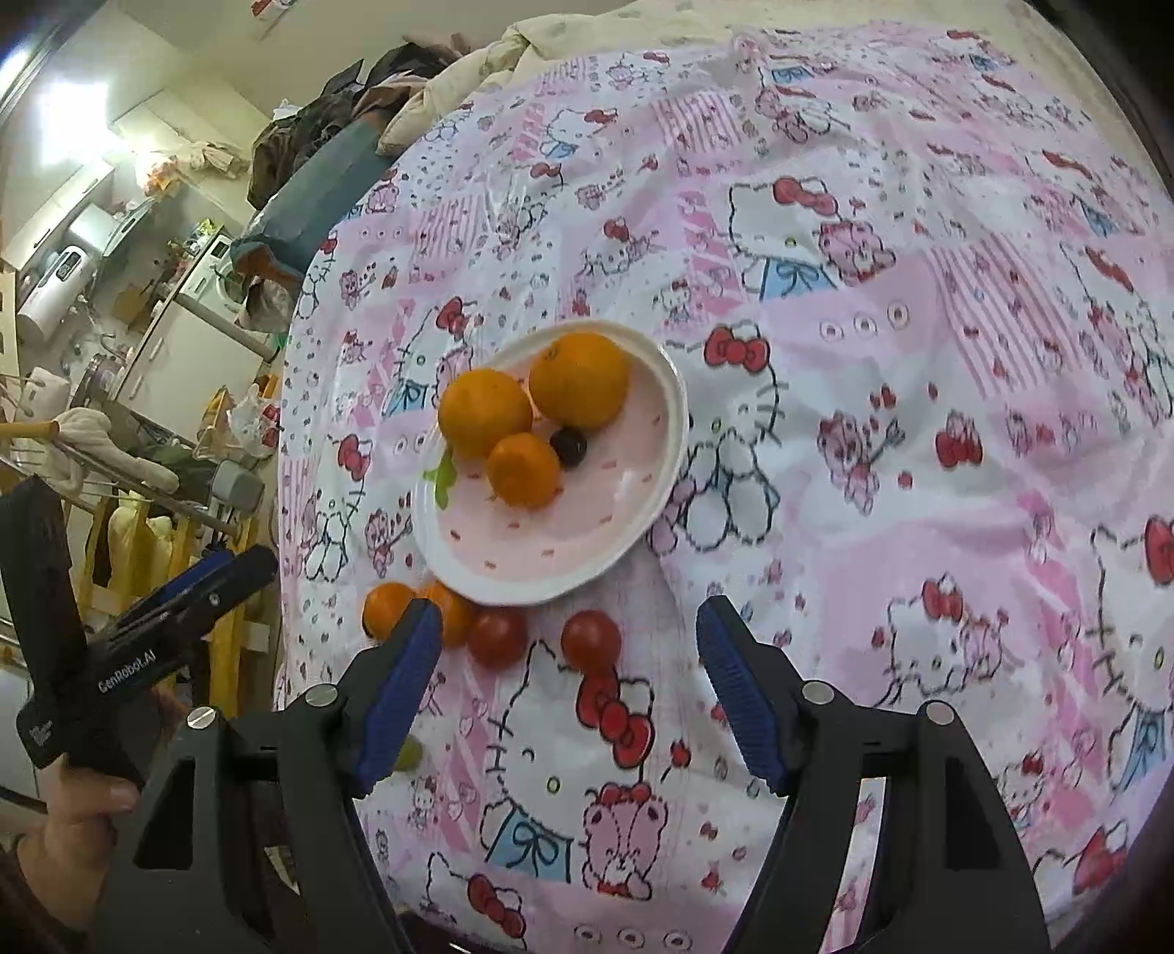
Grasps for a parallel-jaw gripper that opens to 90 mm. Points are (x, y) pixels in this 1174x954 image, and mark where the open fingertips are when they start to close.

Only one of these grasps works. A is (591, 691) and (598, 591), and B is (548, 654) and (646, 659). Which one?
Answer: B

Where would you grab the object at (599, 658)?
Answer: [[536, 665], [662, 615]]

